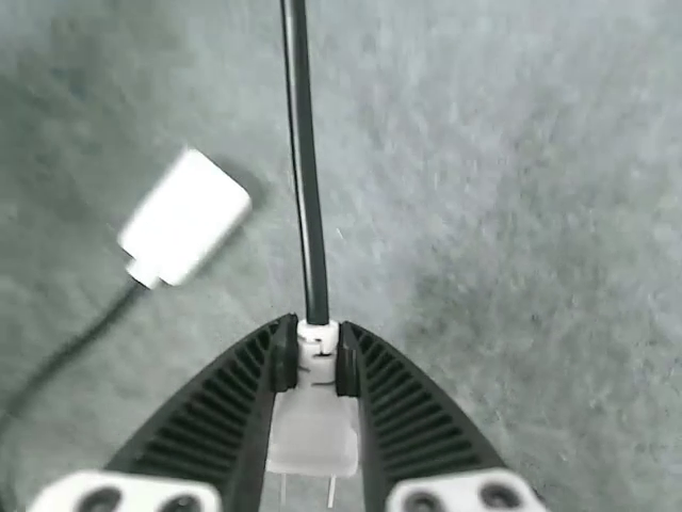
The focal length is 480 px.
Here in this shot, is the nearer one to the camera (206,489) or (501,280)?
(206,489)

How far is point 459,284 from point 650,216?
0.106m

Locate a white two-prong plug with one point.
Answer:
(312, 422)

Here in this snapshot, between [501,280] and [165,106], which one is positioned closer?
[165,106]

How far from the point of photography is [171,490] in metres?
0.072

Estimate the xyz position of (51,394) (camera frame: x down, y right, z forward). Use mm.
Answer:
(58, -127, 204)

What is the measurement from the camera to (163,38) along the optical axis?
21.1cm

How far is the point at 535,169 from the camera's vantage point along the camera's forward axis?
23.5cm

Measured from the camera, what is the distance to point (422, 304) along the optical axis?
0.227m

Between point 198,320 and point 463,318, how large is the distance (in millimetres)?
122

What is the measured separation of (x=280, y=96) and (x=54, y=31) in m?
0.098

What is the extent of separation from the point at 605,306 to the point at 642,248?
35mm

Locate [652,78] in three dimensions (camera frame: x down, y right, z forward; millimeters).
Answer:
(-91, 153, 245)

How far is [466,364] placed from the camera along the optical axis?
22.9 centimetres

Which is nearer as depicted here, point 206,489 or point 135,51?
point 206,489

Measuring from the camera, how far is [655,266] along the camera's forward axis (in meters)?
0.243

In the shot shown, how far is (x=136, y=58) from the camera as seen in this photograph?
0.687 ft

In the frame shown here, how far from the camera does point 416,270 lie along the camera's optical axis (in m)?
0.226
